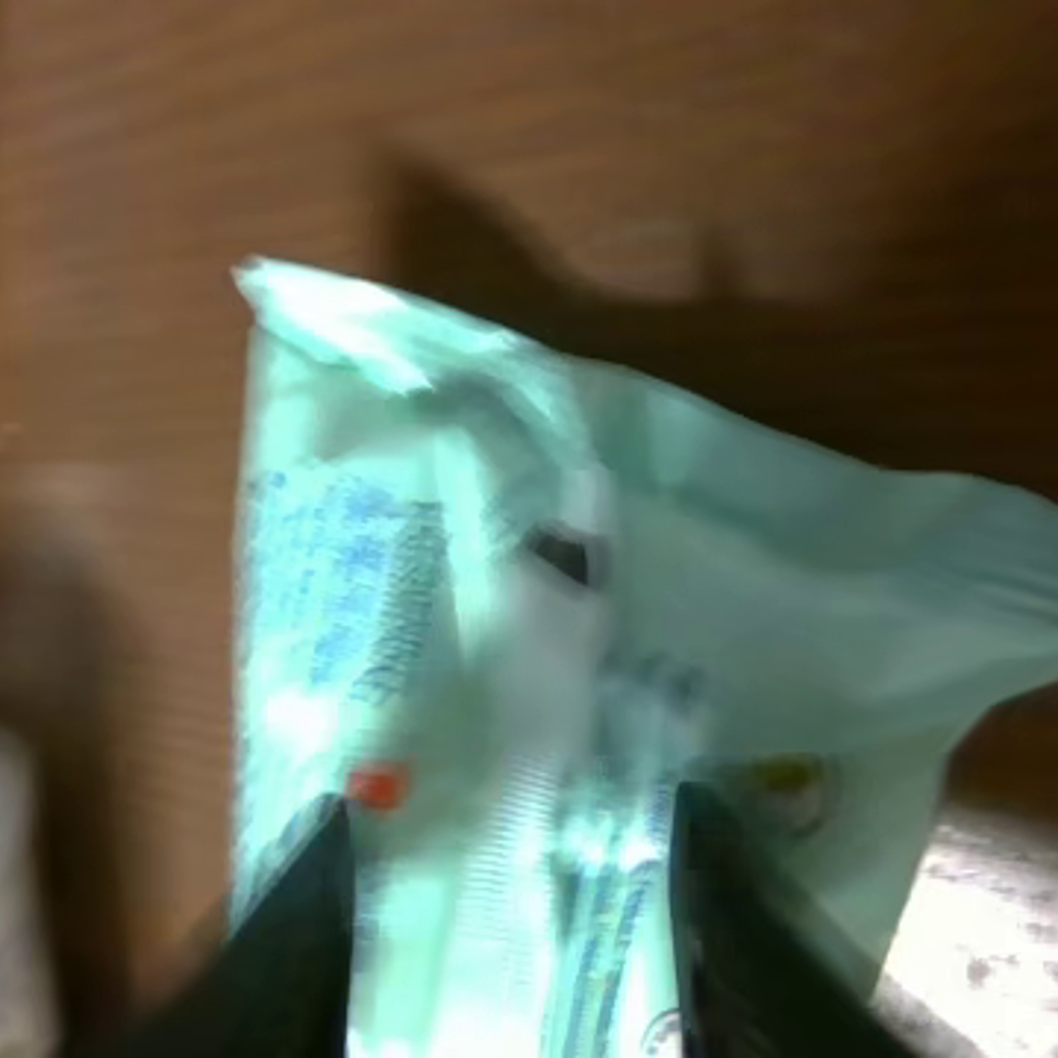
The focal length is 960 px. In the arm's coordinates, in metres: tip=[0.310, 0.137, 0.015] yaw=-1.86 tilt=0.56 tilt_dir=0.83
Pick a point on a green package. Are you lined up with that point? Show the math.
Green package: pixel (598, 598)
Going straight down, the gripper lands at: (491, 875)
Offset right in the picture ≈ 0.007 m
Offset up in the picture ≈ 0.028 m
Picture right, in the arm's axes = (cos(yaw), sin(yaw)) = (cos(-1.86), sin(-1.86)) = (-0.285, -0.958)
Picture up, in the arm's axes = (-sin(yaw), cos(yaw)) = (0.958, -0.285)
Move = offset right × picture right + offset up × picture up = 0.007 × (-0.285, -0.958) + 0.028 × (0.958, -0.285) = (0.025, -0.015) m
New position = tip + move = (0.310, 0.137) + (0.025, -0.015) = (0.335, 0.122) m
Distance to move = √(0.025² + (-0.015)²) = 0.029 m
Lined up (within 0.02 m)? 0.029 ≥ 0.02, so no
